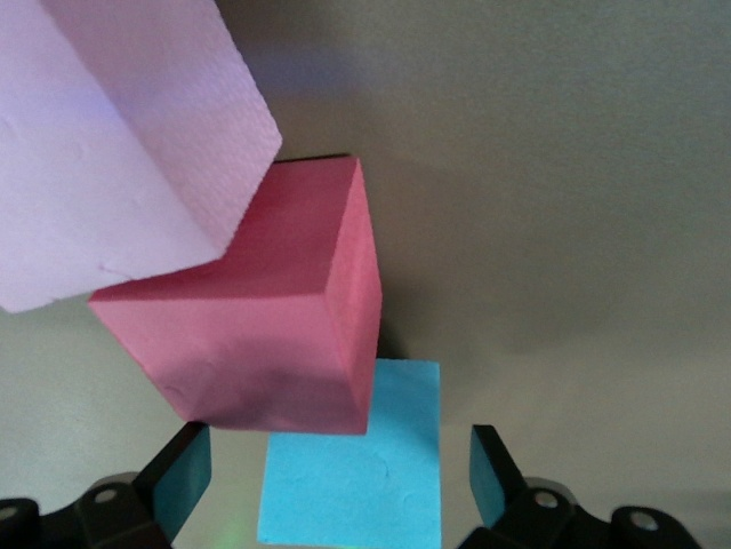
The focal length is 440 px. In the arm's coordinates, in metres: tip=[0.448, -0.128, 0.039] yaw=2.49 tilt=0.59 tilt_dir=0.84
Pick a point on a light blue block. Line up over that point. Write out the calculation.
Light blue block: pixel (355, 469)
Spot straight below the gripper: (341, 447)
Error right in the picture ≈ 0.006 m
Error up in the picture ≈ 0.008 m, ignoring height (the point only appears below the landing spot because of the viewpoint)
Picture right, in the arm's axes = (cos(yaw), sin(yaw)) = (cos(2.49), sin(2.49)) = (-0.795, 0.606)
Picture up, in the arm's axes = (-sin(yaw), cos(yaw)) = (-0.606, -0.795)
Move = error right × picture right + error up × picture up = 0.006 × (-0.795, 0.606) + 0.008 × (-0.606, -0.795) = (-0.010, -0.003) m
Target = tip + move = (0.448, -0.128) + (-0.010, -0.003) = (0.438, -0.131) m
Distance to move = √((-0.010)² + (-0.003)²) = 0.010 m
Lined up before moving (within 0.02 m)? 0.010 < 0.02, so yes
